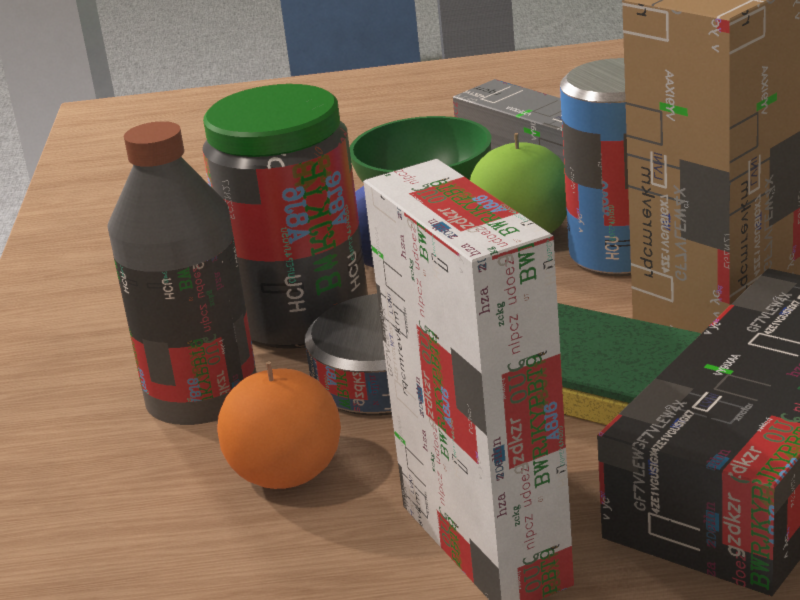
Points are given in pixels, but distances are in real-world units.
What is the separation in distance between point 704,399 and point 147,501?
289mm

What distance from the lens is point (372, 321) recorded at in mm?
865

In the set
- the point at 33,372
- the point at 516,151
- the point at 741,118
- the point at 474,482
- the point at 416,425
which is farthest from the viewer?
the point at 516,151

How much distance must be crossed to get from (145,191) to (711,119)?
0.975 ft

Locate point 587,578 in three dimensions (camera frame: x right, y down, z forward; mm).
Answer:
(86, 128, 704)

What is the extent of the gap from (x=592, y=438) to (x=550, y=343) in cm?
17.9

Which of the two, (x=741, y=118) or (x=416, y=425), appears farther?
(x=741, y=118)

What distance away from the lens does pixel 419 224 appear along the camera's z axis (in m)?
0.64

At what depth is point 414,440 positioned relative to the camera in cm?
72.2

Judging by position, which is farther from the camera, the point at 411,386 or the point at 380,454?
the point at 380,454

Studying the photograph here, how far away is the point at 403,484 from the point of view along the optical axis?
0.76 m

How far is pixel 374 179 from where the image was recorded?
680 mm

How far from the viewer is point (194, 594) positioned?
72.2 cm

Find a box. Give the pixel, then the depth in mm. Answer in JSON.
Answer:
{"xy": [474, 377], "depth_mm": 634}

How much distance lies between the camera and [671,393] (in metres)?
0.72

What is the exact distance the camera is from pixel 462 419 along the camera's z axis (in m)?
0.66

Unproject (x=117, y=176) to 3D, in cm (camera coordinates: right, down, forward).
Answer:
(-21.7, -9.5, 118.1)

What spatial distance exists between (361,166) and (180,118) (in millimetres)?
281
